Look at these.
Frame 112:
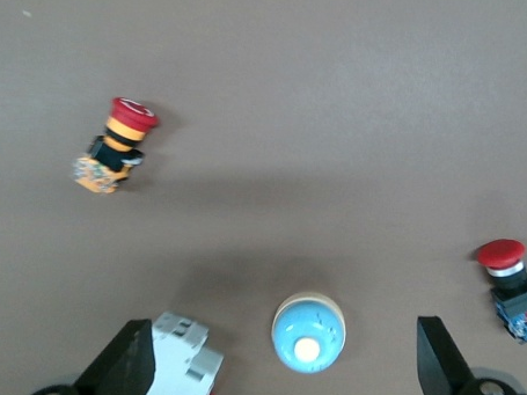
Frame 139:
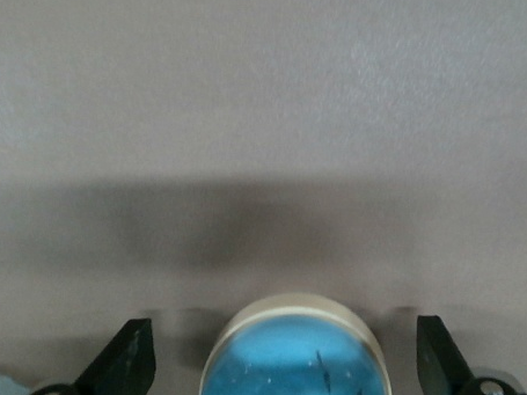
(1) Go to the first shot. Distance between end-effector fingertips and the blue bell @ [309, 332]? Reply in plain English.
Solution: That's about 0.214 m.
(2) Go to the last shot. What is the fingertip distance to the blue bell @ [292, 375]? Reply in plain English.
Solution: 0.037 m, roughly.
